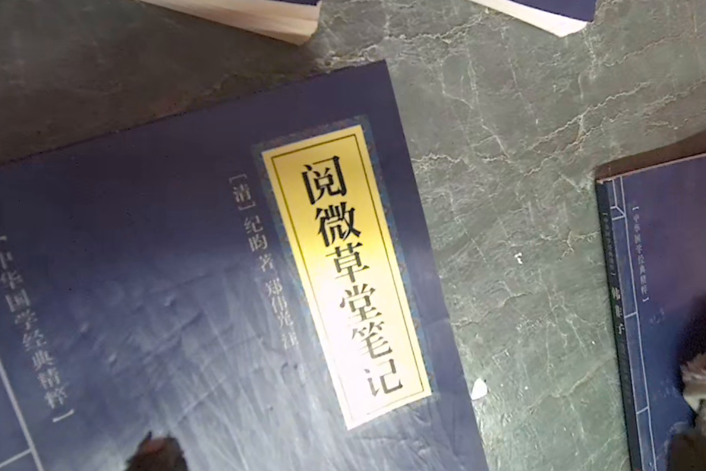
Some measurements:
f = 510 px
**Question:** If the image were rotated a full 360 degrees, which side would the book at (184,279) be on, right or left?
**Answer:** left

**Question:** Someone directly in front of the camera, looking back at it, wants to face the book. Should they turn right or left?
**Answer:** right

